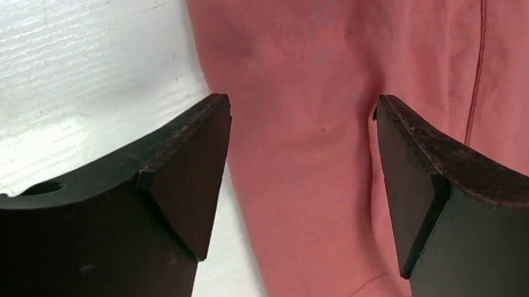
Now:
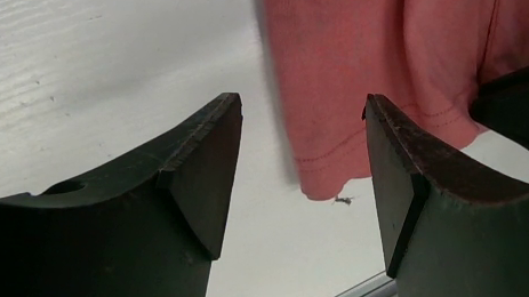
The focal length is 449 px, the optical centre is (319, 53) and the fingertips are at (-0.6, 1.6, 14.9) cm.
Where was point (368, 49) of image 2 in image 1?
[343, 241]
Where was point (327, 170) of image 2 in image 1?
out of view
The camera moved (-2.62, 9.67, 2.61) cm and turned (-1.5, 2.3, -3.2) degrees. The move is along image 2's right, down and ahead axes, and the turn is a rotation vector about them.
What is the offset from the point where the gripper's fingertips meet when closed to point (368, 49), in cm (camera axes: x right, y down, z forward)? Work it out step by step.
Match in image 1: (343, 241)
Lens distortion: small
With the camera's turn undone = (343, 241) rotated by (1.5, -2.3, 3.2) degrees = (315, 228)
Shift in y = 228 - 49 = 179 px
Pixels from centre = 228 - 53 = 175 px
Depth = (focal length * move down - pixels from centre * move ahead) / shift = (449 * 9.67 - 175 * 2.61) / 179 = (4341.83 - 456.75) / 179 = 3885.08 / 179 = 21.7 cm
Right of the camera = (x - centre x) * depth / focal length = (368 - 319) * 21.7 / 449 = 2.4 cm
Down from the camera = (y - centre y) * depth / focal length = (49 - 53) * 21.7 / 449 = -0.2 cm
Offset = (right, down, depth) - fingertips = (2.4, -0.2, 21.7) - (-0.6, 1.6, 14.9) = (3.0, -1.8, 6.8) cm
Is that point where the fingertips would close? no
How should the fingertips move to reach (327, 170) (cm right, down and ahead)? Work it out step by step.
Match in image 1: out of view, so can't triangulate
Depth ≈ 23.0 cm
Right of the camera = (x - centre x) * depth / focal length = (327 - 319) * 23.0 / 449 = 0.4 cm
Down from the camera = (y - centre y) * depth / focal length = (170 - 53) * 23.0 / 449 = 6.0 cm
Offset = (right, down, depth) - fingertips = (0.4, 6.0, 23.0) - (-0.6, 1.6, 14.9) = (1.0, 4.4, 8.1) cm
Is that point where the fingertips would close? no
